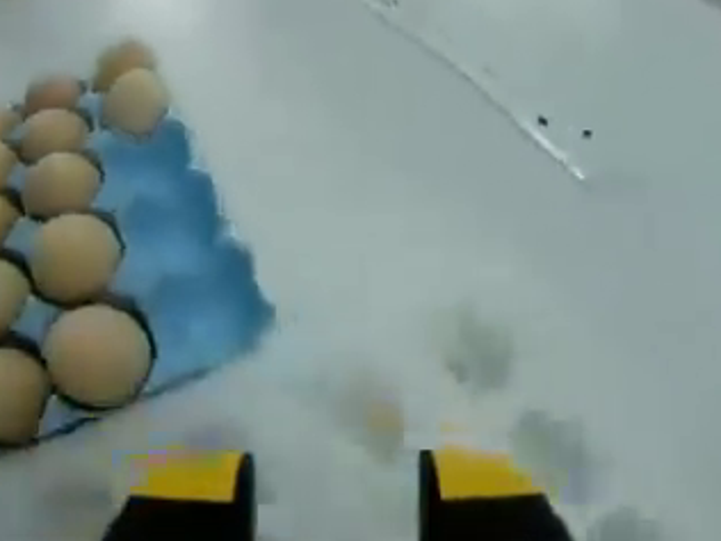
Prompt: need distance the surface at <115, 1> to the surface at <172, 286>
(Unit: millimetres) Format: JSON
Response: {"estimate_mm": 427}

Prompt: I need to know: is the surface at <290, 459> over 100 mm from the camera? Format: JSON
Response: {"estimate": true}

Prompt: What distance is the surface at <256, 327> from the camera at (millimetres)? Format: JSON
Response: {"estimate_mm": 177}

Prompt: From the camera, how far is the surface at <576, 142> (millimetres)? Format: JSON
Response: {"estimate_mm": 294}

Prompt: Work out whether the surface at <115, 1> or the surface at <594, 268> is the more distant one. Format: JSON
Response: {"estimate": "surface at <115, 1>"}

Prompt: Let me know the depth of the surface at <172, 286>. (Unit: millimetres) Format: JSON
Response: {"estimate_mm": 185}

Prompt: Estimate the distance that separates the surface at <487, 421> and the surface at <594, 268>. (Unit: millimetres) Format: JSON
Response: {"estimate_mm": 113}

